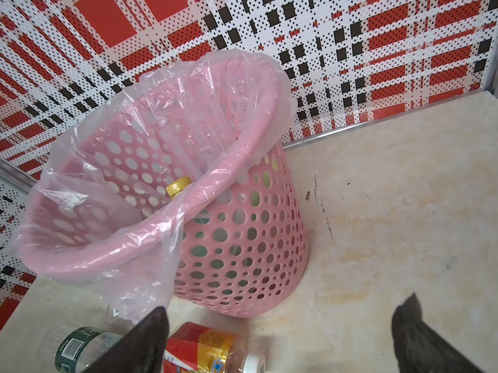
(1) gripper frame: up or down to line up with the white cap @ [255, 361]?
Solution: down
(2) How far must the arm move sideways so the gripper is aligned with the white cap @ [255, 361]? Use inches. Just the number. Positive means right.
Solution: -1.1
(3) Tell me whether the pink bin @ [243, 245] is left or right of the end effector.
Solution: left
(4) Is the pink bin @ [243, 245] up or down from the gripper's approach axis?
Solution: down
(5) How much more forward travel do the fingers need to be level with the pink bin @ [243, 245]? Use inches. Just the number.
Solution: 4.3
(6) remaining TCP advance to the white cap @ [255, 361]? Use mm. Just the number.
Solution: 99
